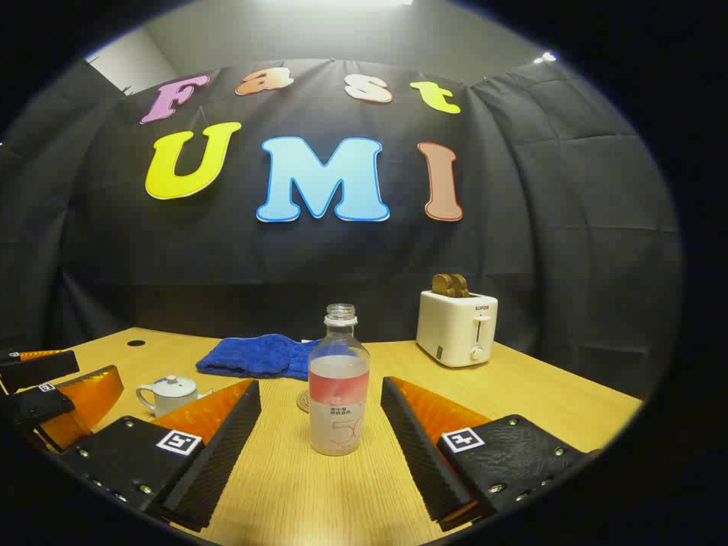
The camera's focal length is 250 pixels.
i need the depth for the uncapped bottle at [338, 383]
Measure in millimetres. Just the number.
189
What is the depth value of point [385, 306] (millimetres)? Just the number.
674
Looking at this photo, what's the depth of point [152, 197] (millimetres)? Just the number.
497
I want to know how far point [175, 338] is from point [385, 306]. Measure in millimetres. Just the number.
638
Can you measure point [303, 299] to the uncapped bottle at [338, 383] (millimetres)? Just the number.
462
